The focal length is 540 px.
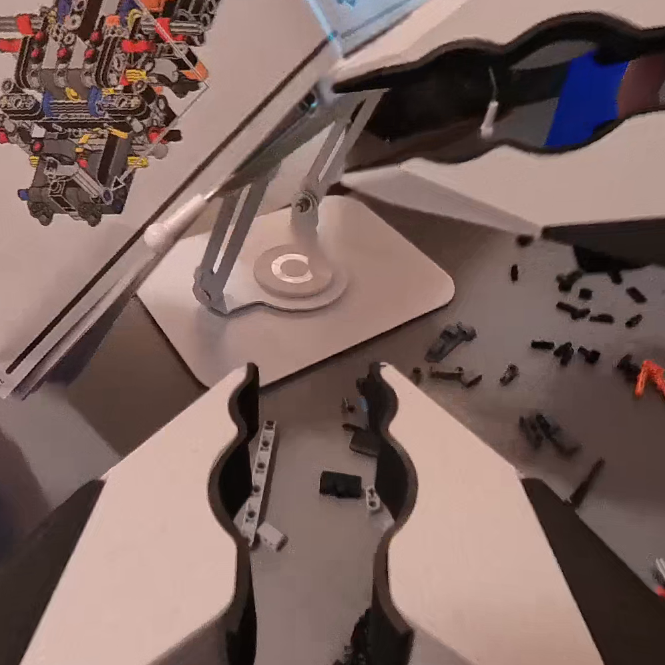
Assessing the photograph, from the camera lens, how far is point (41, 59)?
0.626 ft

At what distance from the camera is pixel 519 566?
0.240 ft

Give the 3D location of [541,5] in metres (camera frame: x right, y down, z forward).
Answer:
(0.052, -0.078, 0.152)

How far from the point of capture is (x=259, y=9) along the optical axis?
208 millimetres

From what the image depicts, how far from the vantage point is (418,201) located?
17.4 centimetres

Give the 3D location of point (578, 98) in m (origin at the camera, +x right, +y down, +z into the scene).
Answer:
(0.246, -0.225, 0.601)

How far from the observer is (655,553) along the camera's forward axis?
0.298 meters

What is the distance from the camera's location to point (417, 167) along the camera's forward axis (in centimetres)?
16.7

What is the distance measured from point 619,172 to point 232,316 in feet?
0.954

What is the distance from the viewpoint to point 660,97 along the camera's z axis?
18.3 cm

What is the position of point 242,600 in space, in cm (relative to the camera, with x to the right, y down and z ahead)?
(-1.2, 3.7, 6.7)

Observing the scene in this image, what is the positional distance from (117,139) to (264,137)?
0.167ft

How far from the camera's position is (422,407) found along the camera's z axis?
4.45 inches

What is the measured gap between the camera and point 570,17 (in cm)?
15.1
